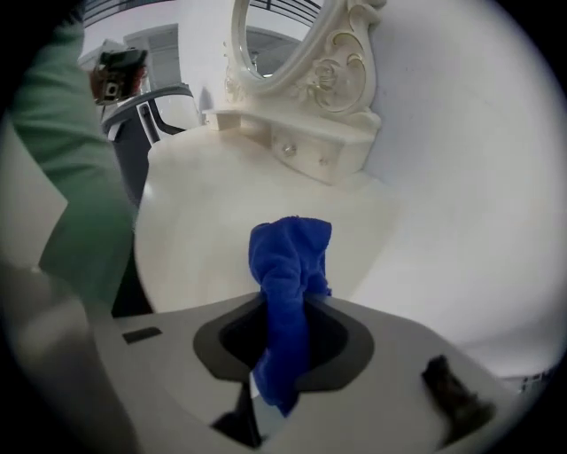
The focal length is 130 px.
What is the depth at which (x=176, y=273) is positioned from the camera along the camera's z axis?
0.126 metres

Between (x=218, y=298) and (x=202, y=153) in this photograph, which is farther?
(x=202, y=153)

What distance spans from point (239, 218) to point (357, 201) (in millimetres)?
190

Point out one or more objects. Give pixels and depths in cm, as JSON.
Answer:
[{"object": "low drawer shelf", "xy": [310, 151], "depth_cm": 19.7}, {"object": "cream tabletop", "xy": [195, 222], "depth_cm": 17.3}, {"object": "blue cloth", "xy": [289, 262], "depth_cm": 9.8}]

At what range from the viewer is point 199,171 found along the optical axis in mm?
257

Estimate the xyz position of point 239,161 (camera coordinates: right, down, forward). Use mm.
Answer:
(-104, -148, 281)

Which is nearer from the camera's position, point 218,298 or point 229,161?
point 218,298

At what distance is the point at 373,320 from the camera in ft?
0.180

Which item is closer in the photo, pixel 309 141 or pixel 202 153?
pixel 309 141

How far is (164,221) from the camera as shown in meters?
0.171

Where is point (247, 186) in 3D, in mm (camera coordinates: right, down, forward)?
(-65, -69, 223)

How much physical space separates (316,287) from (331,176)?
0.176m

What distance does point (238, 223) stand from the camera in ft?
0.574

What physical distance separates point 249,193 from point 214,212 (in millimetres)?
62

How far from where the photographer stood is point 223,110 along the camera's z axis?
349 millimetres

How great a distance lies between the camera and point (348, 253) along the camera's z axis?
0.151m

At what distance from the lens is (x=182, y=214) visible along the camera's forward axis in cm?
18.1

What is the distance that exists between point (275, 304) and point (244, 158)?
1.030 feet
